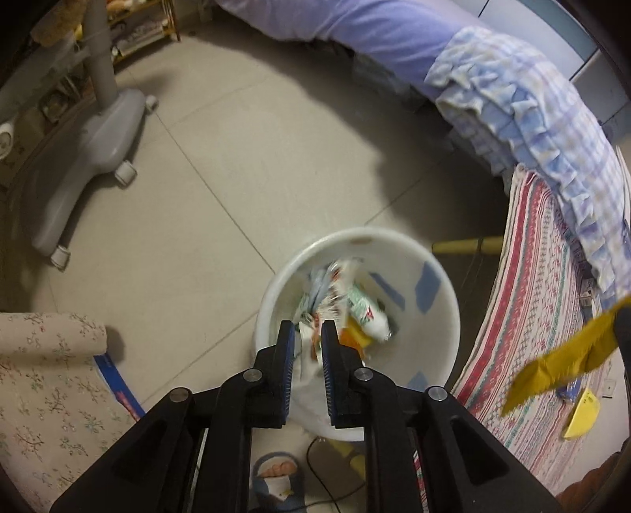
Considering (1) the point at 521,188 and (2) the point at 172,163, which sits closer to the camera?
(1) the point at 521,188

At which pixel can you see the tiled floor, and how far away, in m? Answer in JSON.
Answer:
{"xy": [221, 158], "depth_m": 0.564}

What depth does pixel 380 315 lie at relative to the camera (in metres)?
0.323

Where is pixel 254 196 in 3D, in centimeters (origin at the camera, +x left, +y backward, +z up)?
(12.8, -55.2, 15.6)

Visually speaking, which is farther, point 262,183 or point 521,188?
point 262,183

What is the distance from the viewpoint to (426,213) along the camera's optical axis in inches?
24.06

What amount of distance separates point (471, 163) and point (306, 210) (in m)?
0.625

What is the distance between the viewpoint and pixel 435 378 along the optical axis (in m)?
0.210

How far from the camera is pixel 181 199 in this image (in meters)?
0.527

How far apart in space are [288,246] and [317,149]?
0.904ft

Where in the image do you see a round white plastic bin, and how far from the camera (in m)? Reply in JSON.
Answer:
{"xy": [442, 316], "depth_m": 0.222}

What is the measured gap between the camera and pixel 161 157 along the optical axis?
541 millimetres

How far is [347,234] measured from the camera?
0.672ft

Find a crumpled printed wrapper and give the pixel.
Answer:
[310,347]

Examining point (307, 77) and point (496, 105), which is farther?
point (307, 77)

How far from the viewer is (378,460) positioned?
0.041 meters

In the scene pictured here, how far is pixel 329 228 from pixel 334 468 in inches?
21.77

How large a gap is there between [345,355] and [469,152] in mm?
909

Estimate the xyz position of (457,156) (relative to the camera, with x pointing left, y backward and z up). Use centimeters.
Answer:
(-49.2, -69.3, 36.9)

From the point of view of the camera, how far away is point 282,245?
1.752 ft
